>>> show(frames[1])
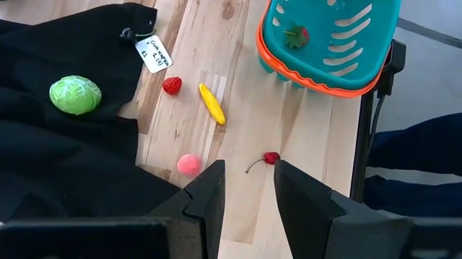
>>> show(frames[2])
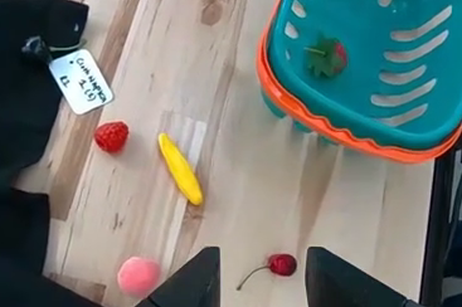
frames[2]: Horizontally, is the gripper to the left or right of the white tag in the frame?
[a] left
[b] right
b
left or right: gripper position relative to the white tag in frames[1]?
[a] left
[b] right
b
